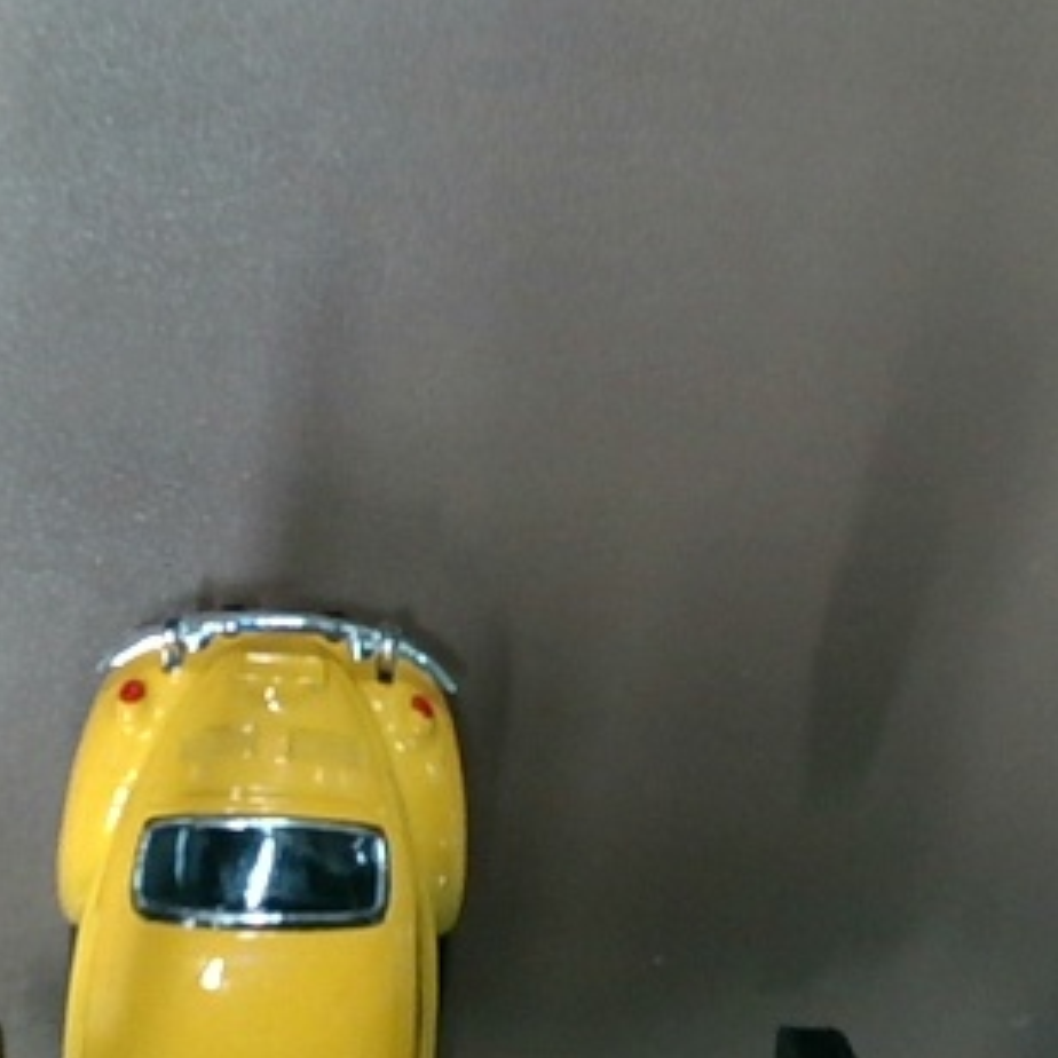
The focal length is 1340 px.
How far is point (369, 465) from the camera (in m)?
0.16
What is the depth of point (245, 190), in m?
0.15
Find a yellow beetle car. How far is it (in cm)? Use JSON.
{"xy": [266, 808], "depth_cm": 13.2}
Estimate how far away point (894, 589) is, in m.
0.17
